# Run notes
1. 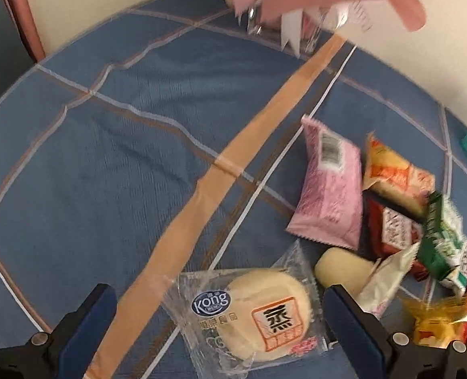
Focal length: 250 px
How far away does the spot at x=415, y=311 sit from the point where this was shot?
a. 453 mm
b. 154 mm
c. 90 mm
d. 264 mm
b
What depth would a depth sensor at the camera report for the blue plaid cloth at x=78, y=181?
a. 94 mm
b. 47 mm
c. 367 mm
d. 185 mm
d
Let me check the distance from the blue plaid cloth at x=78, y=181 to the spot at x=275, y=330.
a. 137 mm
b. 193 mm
b
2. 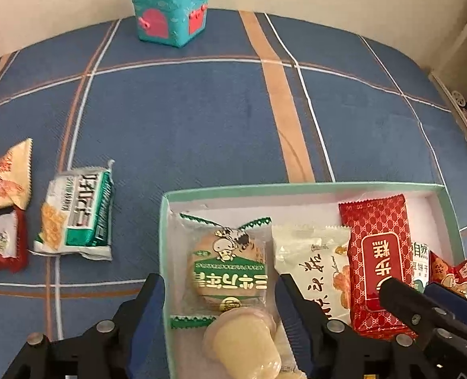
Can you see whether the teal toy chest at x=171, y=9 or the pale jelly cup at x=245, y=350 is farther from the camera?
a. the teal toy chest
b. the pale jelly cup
a
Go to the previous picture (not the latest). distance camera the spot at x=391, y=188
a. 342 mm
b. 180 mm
b
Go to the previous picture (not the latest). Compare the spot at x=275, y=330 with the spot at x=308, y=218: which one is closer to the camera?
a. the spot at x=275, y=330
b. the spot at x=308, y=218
a
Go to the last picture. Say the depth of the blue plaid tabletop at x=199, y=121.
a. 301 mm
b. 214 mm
b
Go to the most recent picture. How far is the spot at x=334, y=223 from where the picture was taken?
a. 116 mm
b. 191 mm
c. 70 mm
b
